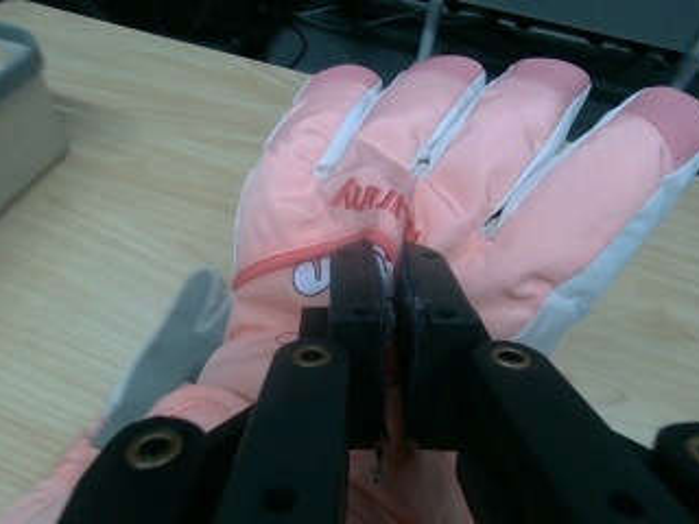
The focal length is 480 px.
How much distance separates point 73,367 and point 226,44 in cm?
147.6

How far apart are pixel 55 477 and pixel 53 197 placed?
0.214 meters

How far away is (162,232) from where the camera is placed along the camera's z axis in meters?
0.338

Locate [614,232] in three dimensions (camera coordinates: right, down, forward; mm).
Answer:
(66, -7, 120)

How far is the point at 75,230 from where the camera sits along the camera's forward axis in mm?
332

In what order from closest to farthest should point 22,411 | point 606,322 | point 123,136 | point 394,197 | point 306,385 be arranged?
point 306,385
point 394,197
point 22,411
point 606,322
point 123,136

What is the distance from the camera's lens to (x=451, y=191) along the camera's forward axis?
13.3 cm

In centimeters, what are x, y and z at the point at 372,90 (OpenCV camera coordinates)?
(0.8, -6.0, 16.6)

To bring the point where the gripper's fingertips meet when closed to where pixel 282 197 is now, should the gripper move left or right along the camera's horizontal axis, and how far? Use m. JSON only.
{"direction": "left", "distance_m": 0.028}

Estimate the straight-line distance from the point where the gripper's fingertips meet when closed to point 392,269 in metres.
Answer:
0.009

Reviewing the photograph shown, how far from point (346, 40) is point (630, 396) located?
5.783 ft

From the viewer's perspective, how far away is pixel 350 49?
5.705 feet

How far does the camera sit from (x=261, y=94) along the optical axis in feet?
1.496

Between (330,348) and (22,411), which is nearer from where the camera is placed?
(330,348)

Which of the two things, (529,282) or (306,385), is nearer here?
(306,385)

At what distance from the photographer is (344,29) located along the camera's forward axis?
1829 mm

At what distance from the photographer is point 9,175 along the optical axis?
330 mm

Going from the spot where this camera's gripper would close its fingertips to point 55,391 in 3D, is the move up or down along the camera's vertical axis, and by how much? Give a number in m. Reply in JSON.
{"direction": "down", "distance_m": 0.065}

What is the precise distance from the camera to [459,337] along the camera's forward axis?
79mm

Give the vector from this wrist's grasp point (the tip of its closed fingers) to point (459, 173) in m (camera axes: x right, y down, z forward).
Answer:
(0.025, -0.033, 0.019)

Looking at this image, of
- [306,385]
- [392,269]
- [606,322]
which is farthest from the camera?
[606,322]

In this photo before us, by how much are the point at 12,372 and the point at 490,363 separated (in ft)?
0.958

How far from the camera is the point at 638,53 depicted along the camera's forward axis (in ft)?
5.815

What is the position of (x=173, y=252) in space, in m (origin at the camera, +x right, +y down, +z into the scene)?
(-0.123, -0.007, 0.328)

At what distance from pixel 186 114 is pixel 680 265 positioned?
423mm
